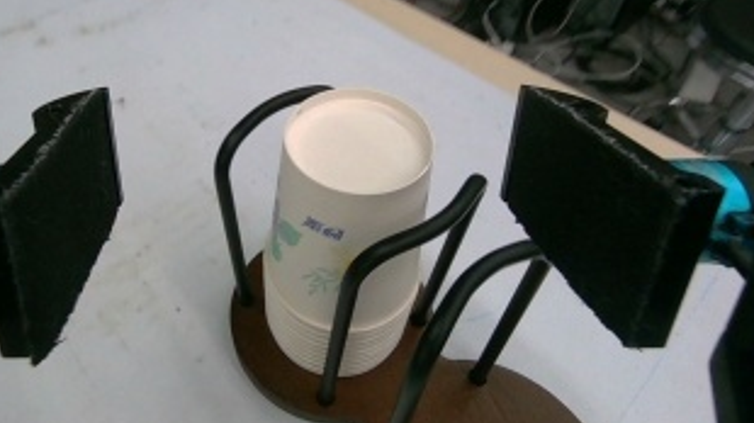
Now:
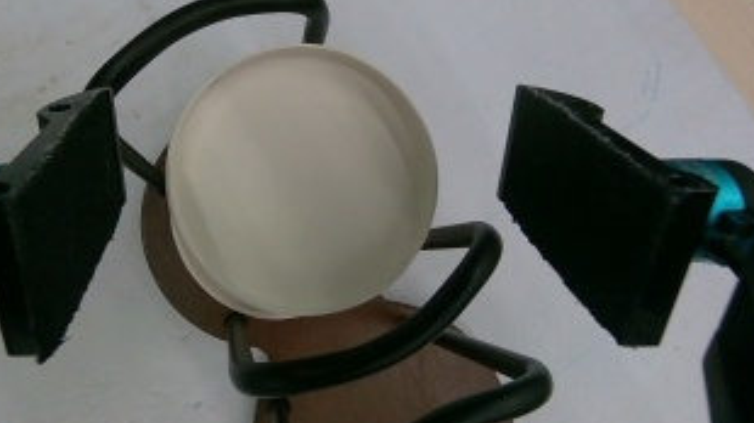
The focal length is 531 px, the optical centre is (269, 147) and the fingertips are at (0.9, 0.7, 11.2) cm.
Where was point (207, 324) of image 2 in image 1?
[301, 409]
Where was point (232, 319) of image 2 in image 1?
[325, 402]
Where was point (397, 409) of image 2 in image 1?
out of view
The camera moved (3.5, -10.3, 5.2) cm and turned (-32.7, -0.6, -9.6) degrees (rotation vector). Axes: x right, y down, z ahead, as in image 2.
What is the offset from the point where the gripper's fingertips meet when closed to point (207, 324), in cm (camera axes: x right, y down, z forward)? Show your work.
Same point in image 1: (301, 409)
Lens distortion: small
Corrected for the turn = (301, 409) rotated by (32.7, 0.6, 9.6) degrees = (288, 90)
Parallax in y = 90 - 324 = -234 px
Pixels from centre = 90 - 147 = -57 px
Depth = (focal length * move down - pixels from centre * move ahead) / parallax = (531 * (-10.3) - (-57) * 5.2) / (-234) = (-5469.3 - (-296.4)) / (-234) = -5172.9 / (-234) = 22.1 cm
Right of the camera = (x - centre x) * depth / focal length = (207 - 269) * 22.1 / 531 = -2.6 cm
Down from the camera = (y - centre y) * depth / focal length = (324 - 147) * 22.1 / 531 = 7.4 cm
Offset = (right, down, depth) - fingertips = (-2.6, 7.4, 22.1) - (0.9, 0.7, 11.2) = (-3.5, 6.7, 10.9) cm
Would closing now pinch that exact spot? no
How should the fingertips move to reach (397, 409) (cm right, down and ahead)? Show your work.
Same point in image 1: out of view, so can't triangulate
Depth: about 21.4 cm
Right of the camera = (x - centre x) * depth / focal length = (397 - 269) * 21.4 / 531 = 5.2 cm
Down from the camera = (y - centre y) * depth / focal length = (409 - 147) * 21.4 / 531 = 10.6 cm
Offset = (right, down, depth) - fingertips = (5.2, 10.6, 21.4) - (0.9, 0.7, 11.2) = (4.3, 9.9, 10.2) cm
Would closing now pinch that exact spot? no
